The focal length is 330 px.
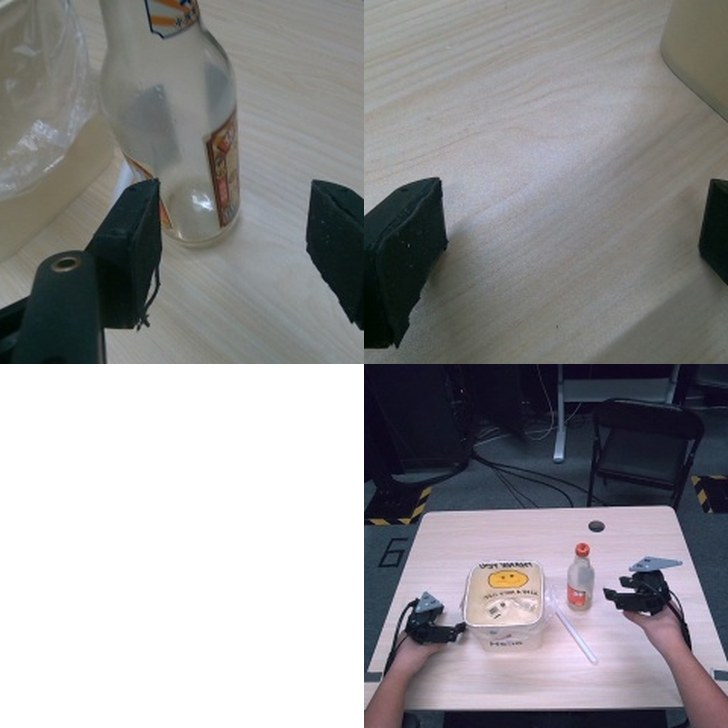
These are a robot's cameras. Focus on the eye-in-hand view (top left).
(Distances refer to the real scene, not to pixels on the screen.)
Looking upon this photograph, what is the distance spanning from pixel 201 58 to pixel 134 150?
5.0cm

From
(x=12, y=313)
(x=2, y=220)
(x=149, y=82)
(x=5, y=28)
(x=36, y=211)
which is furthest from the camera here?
(x=36, y=211)

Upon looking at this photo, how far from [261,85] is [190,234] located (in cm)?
18.4

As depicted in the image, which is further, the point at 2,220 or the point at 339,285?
the point at 2,220

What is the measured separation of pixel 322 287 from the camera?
0.658 ft

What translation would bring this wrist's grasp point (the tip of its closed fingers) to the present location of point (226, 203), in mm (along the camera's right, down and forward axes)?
(9, 6, 81)

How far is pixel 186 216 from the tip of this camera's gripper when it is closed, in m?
0.081

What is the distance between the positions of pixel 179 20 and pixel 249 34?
293mm

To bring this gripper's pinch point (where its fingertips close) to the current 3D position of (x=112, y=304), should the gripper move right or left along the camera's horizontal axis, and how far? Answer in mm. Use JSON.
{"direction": "left", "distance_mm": 32}

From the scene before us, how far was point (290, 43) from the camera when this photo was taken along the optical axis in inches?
13.91

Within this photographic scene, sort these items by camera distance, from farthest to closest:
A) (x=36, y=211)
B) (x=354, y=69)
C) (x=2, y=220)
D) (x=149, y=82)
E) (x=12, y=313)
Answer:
(x=354, y=69) > (x=36, y=211) > (x=2, y=220) > (x=149, y=82) > (x=12, y=313)

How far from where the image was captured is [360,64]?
31.6 cm

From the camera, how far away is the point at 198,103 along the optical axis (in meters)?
0.134

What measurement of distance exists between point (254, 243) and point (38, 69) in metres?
0.172

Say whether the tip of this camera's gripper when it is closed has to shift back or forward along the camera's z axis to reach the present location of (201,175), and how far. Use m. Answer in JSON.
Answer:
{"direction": "forward", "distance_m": 0.049}

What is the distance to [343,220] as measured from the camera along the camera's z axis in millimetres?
77

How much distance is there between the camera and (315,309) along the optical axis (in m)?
0.194

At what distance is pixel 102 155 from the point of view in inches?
10.90

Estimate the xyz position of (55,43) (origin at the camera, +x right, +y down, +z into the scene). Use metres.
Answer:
(-0.072, -0.079, 0.192)

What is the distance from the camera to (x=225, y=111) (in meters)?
0.141

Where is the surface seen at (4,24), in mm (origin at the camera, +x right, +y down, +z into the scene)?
(-88, -78, 170)

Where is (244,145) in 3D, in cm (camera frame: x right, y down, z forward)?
(5.4, -3.2, 27.8)

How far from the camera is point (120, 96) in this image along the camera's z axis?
13.6cm

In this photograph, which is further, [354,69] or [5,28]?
[354,69]

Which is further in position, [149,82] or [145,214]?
[149,82]

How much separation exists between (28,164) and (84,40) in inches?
3.38

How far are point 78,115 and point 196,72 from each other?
10.3cm
